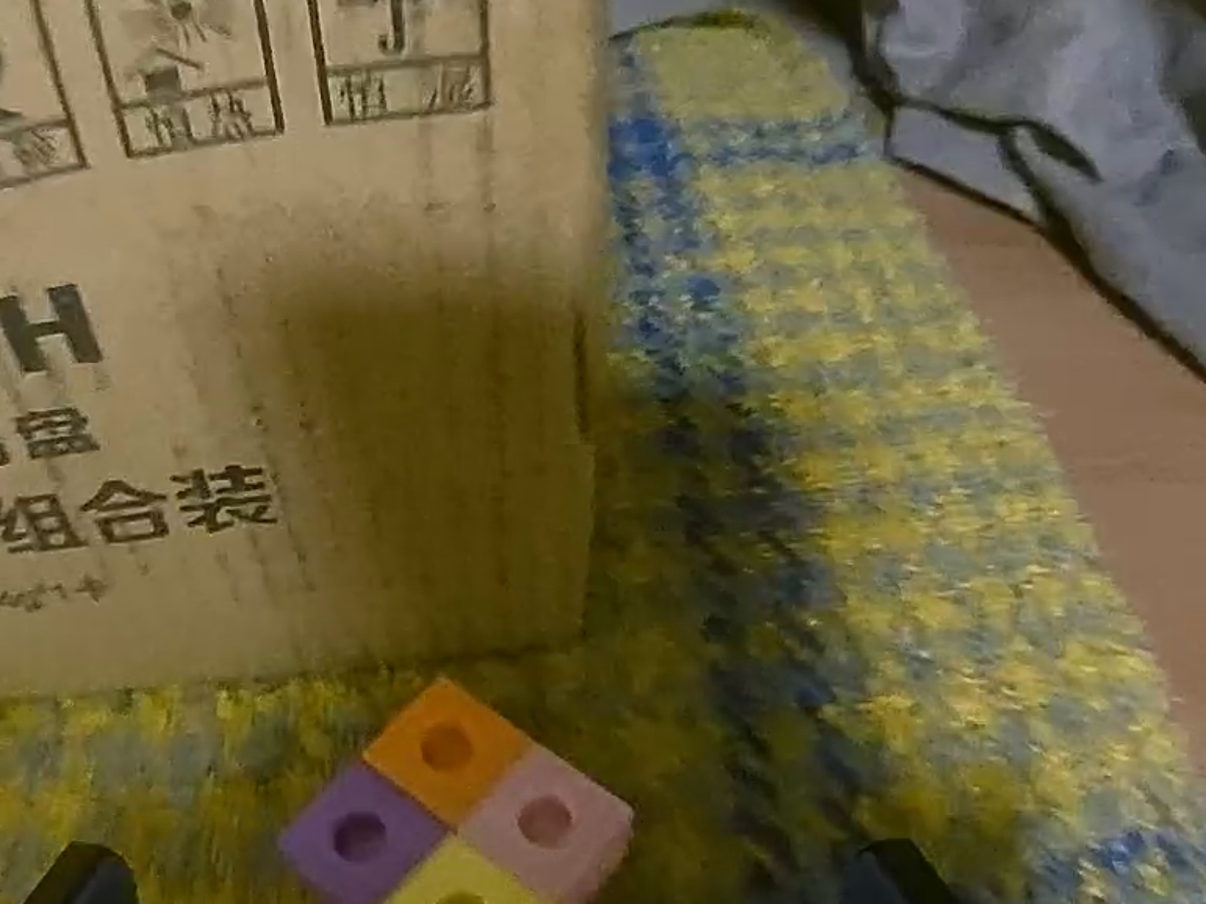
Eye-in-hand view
If the four-colour cube block at (459, 835) and the four-colour block tile at (363, 835) were moved into a crowded drawer, which would need the larger clear patch, the four-colour block tile at (363, 835) or the four-colour cube block at (459, 835)?
the four-colour cube block
Which one would leave less free room on a small plate if set down on it, the four-colour block tile at (363, 835) or the four-colour cube block at (459, 835)?
the four-colour cube block
Poking the four-colour block tile at (363, 835) so it moves away from the image's vertical centre line: left or right side?
right
